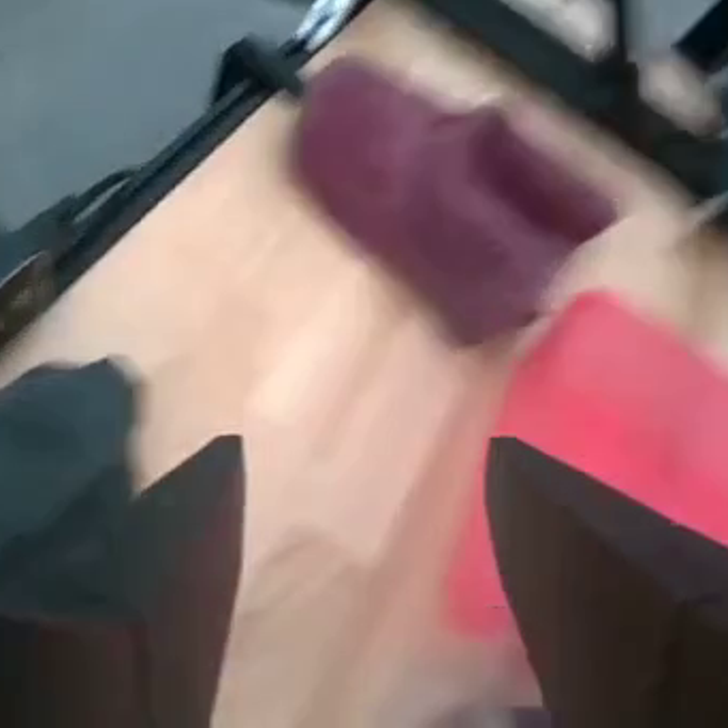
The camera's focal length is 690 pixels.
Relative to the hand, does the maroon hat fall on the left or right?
Right.

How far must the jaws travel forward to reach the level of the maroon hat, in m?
0.30 m.

